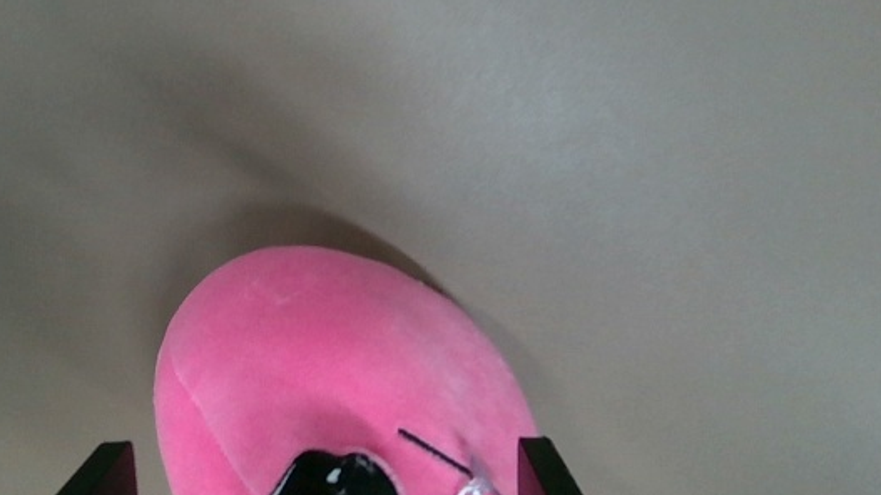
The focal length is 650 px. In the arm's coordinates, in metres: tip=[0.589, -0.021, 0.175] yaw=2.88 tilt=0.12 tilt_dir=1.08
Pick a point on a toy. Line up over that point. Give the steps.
Toy: at (333, 378)
Going straight down, the gripper lands at: (342, 342)
Offset right in the image ~ -0.003 m
Offset up in the image ~ -0.008 m
Image right, in the arm's axes = (cos(yaw), sin(yaw)) = (cos(2.88), sin(2.88)) = (-0.966, 0.259)
Image up, in the arm's axes = (-sin(yaw), cos(yaw)) = (-0.259, -0.966)
Move = offset right * image right + offset up * image up = -0.003 * (-0.966, 0.259) + (-0.008) * (-0.259, -0.966) = (0.005, 0.007) m
Goal = tip + move = (0.589, -0.021) + (0.005, 0.007) = (0.594, -0.014) m
Distance to move = sqrt(0.005**2 + 0.007**2) = 0.009 m
Lined up before the move (within 0.02 m)? 0.009 < 0.02, so yes
